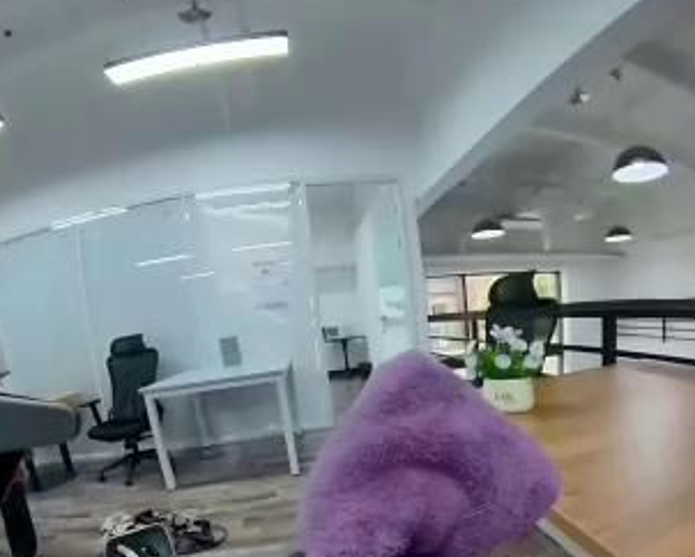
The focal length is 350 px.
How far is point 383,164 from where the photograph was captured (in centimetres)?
358.2

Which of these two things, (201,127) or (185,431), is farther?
(201,127)

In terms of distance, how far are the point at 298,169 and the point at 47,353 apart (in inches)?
123.06

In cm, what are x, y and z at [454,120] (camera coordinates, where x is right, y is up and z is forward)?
(81.9, 126.6, 272.3)

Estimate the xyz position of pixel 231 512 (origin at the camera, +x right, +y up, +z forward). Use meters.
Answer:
(-0.689, -1.301, 1.622)

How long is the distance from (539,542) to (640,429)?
102.7 centimetres

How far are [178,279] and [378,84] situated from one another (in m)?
2.845

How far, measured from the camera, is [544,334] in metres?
1.459

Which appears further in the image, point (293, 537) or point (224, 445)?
point (224, 445)

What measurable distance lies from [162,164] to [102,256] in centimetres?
107.6

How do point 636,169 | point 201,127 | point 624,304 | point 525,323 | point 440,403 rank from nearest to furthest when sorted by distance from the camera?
point 440,403
point 624,304
point 525,323
point 636,169
point 201,127

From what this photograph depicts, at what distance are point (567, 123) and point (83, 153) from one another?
577.6 cm

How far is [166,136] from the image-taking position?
3.402 m

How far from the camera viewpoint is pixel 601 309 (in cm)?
139.8

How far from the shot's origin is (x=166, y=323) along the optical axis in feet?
10.000

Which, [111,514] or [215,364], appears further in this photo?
[215,364]

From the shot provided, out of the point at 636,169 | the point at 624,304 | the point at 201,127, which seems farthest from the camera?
the point at 201,127

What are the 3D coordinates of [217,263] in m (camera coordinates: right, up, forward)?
(-1.205, 0.173, 3.210)

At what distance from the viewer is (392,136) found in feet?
11.939

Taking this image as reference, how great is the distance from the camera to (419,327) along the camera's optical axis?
341.9 cm

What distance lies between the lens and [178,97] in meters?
3.462

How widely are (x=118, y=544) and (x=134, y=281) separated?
251.0 cm

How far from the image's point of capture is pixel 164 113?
3.426m
